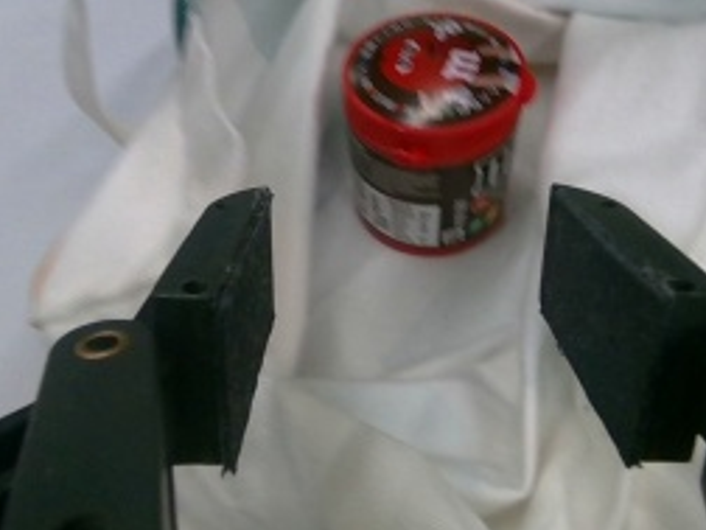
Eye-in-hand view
the can len: 0.092 m
the can breadth: 0.055 m
more distant of the white strap located at (77, 43) / the can: The white strap
